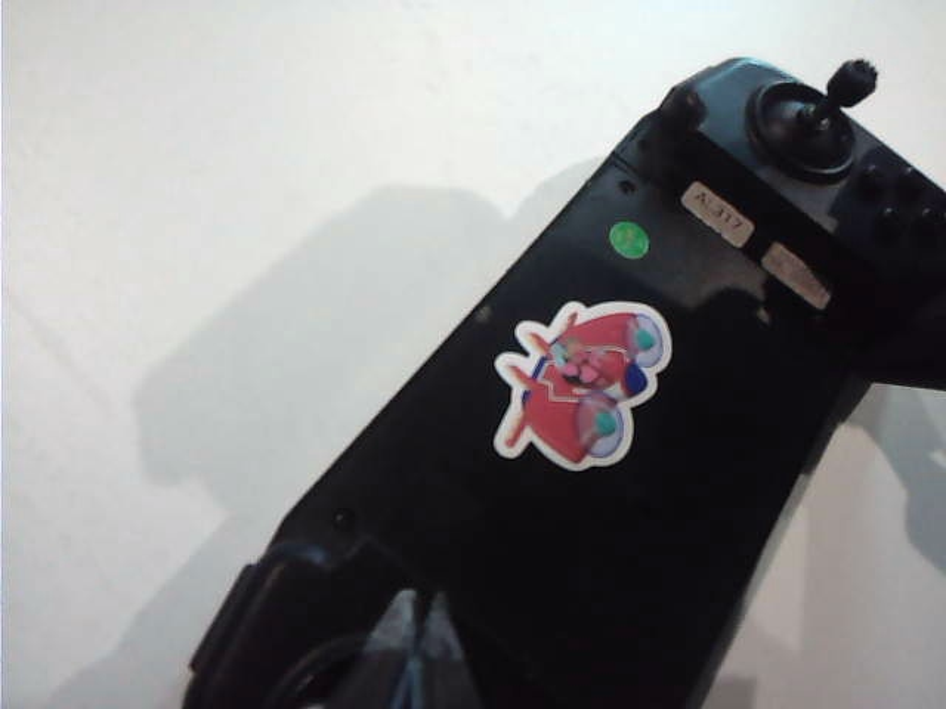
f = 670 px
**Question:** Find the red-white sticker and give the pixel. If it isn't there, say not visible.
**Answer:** (580, 381)

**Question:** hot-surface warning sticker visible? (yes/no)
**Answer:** No.

